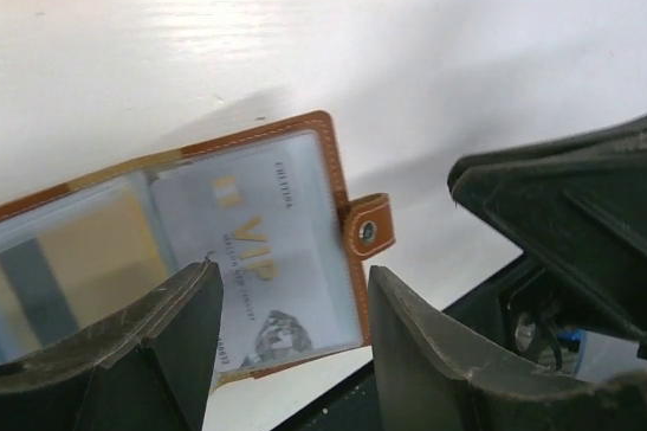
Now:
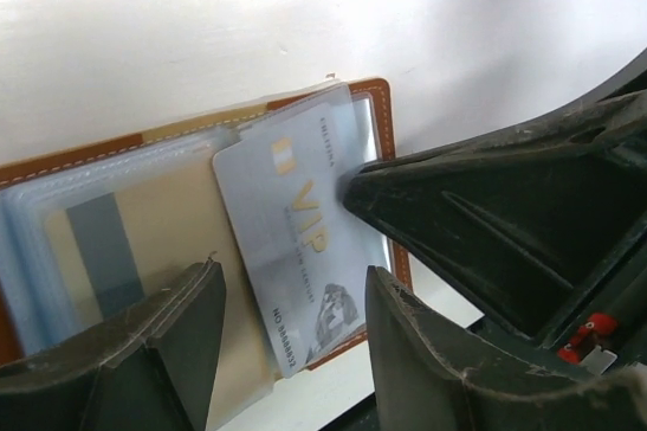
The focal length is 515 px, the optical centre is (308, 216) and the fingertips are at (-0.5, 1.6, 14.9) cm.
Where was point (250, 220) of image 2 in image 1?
[187, 249]
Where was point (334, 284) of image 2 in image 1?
[281, 312]
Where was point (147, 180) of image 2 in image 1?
[70, 222]
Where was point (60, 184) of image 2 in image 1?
out of view
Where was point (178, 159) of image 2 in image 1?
[98, 201]
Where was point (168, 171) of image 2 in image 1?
[90, 212]
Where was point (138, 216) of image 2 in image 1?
[65, 254]
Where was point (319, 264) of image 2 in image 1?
[264, 290]
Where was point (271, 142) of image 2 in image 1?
[212, 178]
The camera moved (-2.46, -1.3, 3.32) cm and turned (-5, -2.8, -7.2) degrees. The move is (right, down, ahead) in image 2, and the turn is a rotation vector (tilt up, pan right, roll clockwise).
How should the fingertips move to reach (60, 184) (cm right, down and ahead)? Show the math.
Match in image 1: out of view, so can't triangulate
Estimated depth ~ 13.6 cm
Right of the camera = (x - centre x) * depth / focal length = (60 - 308) * 13.6 / 515 = -6.5 cm
Down from the camera = (y - centre y) * depth / focal length = (184 - 216) * 13.6 / 515 = -0.8 cm
From the fingertips = (right, down, depth) - fingertips = (-6.5, -0.8, 13.6) - (-0.5, 1.6, 14.9) = (-6.0, -2.4, -1.3) cm
Between the fingers? no
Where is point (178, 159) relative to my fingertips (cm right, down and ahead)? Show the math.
Match in image 1: (98, 201)
Lens distortion: small
With the camera's turn undone = (98, 201) rotated by (5, 2.8, 7.2) degrees = (131, 132)
Disparity in x = 131 - 178 = -47 px
Pixels from centre = 131 - 308 = -177 px
Depth = (focal length * move right - pixels from centre * move ahead) / disparity = (515 * (-2.46) - (-177) * 3.32) / (-47) = (-1266.9 - (-587.64)) / (-47) = -679.26 / (-47) = 14.5 cm
Right of the camera = (x - centre x) * depth / focal length = (178 - 308) * 14.5 / 515 = -3.7 cm
Down from the camera = (y - centre y) * depth / focal length = (159 - 216) * 14.5 / 515 = -1.6 cm
From the fingertips = (right, down, depth) - fingertips = (-3.7, -1.6, 14.5) - (-0.5, 1.6, 14.9) = (-3.2, -3.2, -0.4) cm
Between the fingers? no
